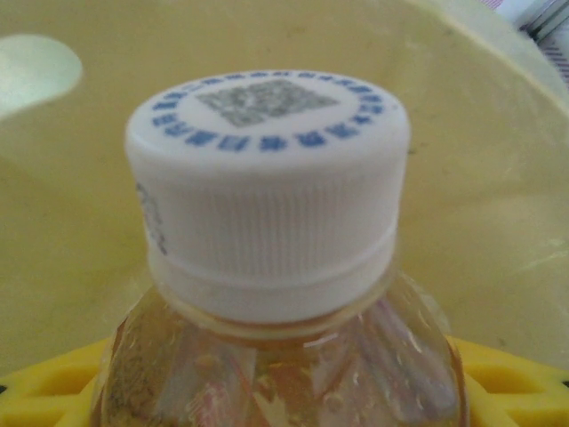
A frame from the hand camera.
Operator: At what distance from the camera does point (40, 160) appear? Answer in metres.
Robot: It's 0.142m away.
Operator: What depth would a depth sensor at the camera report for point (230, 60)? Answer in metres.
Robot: Its depth is about 0.123m.
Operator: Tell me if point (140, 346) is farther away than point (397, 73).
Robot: No.
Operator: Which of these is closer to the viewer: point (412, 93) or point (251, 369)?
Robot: point (251, 369)
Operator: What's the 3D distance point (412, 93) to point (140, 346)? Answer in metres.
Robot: Roughly 0.107m.
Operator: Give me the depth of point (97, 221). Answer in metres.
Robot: That's 0.206m.
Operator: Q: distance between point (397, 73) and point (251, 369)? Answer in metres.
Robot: The distance is about 0.097m.
